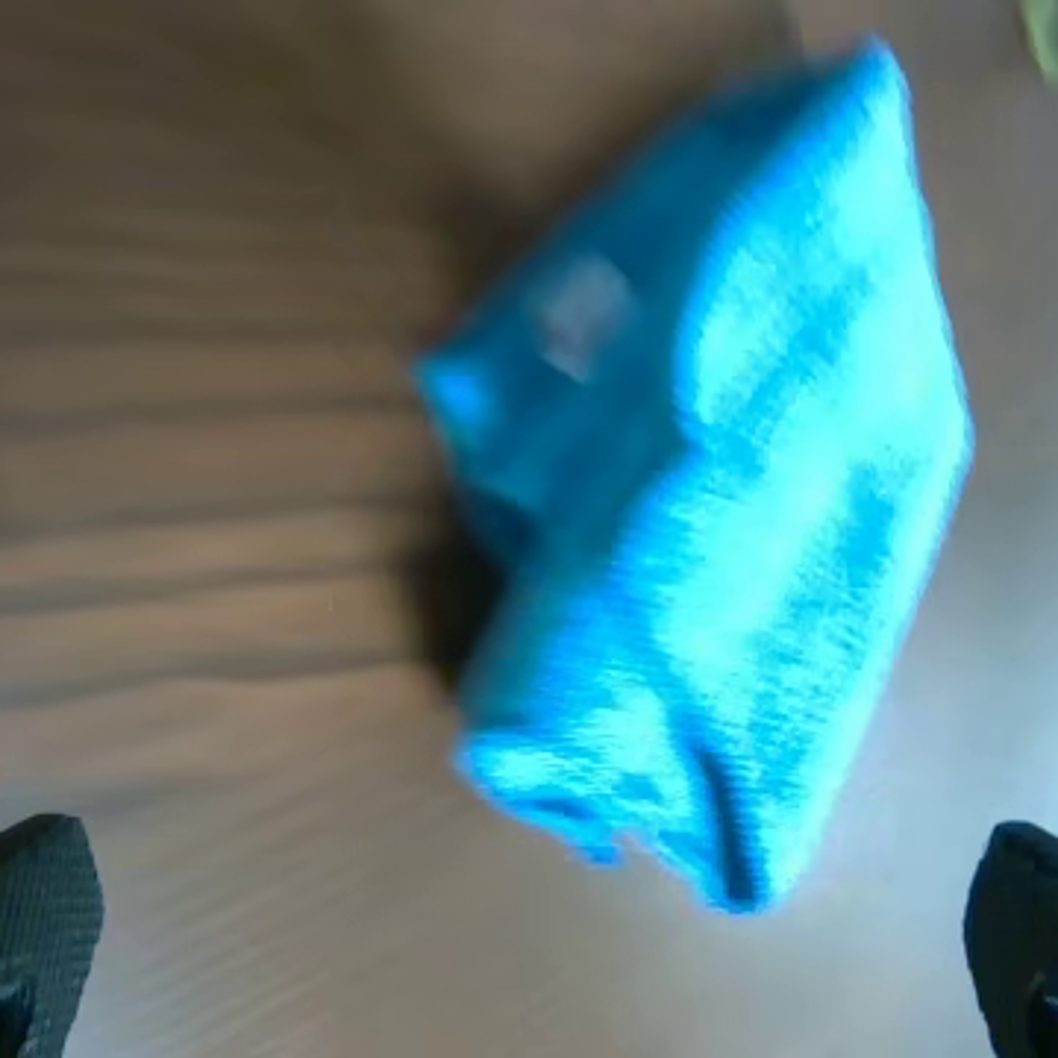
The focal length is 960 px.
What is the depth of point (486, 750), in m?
0.151
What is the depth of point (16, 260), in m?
0.130
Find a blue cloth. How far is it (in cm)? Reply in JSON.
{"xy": [697, 398], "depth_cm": 16.5}
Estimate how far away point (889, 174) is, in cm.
19.9
